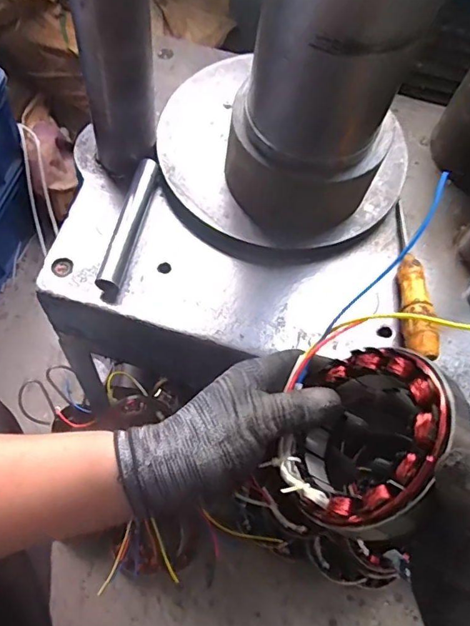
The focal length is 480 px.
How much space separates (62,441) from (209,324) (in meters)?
0.205

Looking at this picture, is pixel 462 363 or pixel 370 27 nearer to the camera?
pixel 370 27

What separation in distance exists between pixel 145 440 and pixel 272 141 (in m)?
0.278

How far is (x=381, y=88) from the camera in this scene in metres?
0.425

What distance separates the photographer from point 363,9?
1.105 feet

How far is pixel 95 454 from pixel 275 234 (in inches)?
11.79

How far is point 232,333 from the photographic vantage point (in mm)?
470

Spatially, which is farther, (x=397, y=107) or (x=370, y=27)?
(x=397, y=107)

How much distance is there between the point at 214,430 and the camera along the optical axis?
0.941ft

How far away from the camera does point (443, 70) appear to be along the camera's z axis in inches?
29.10

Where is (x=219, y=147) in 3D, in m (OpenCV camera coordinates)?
(-0.021, -0.174, 0.555)

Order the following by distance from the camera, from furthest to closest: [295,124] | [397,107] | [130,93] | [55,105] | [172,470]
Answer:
1. [55,105]
2. [397,107]
3. [130,93]
4. [295,124]
5. [172,470]

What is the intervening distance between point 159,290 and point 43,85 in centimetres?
68.8

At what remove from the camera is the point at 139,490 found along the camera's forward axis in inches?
11.08

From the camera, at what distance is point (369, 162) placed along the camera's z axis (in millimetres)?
468

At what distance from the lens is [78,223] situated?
20.12 inches

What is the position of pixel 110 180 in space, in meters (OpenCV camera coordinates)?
(-0.139, -0.141, 0.546)

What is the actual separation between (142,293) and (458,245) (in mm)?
337

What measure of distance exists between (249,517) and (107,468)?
20.23 inches

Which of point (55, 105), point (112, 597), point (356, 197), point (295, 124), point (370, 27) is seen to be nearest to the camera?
point (370, 27)

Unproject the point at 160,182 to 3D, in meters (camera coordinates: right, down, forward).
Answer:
(-0.084, -0.135, 0.540)

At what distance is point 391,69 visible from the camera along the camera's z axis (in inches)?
16.37

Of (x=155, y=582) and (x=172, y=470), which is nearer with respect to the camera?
(x=172, y=470)
